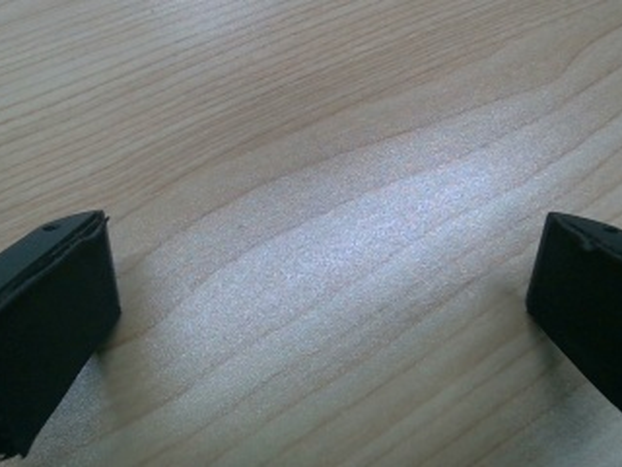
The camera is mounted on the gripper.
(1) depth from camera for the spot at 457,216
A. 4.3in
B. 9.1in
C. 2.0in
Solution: A
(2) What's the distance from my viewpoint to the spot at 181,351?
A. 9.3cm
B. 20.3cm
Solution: A
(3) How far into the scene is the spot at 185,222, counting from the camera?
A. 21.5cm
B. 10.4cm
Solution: B
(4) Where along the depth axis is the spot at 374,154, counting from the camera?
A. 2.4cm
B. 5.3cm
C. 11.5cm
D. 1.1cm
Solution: C
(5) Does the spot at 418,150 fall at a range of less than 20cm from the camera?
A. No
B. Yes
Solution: B
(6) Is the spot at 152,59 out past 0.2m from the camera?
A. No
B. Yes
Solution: A
